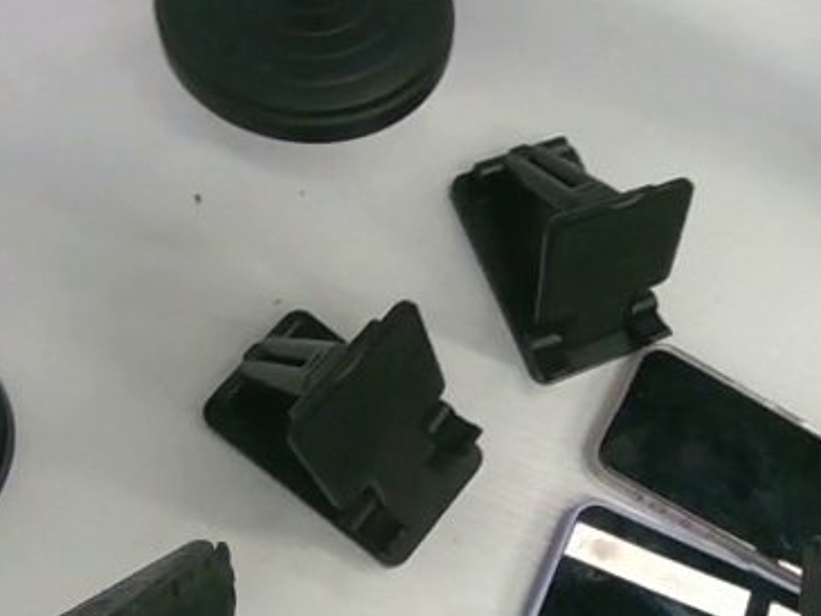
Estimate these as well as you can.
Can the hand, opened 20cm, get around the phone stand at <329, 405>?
Yep.
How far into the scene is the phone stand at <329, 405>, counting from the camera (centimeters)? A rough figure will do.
34cm.
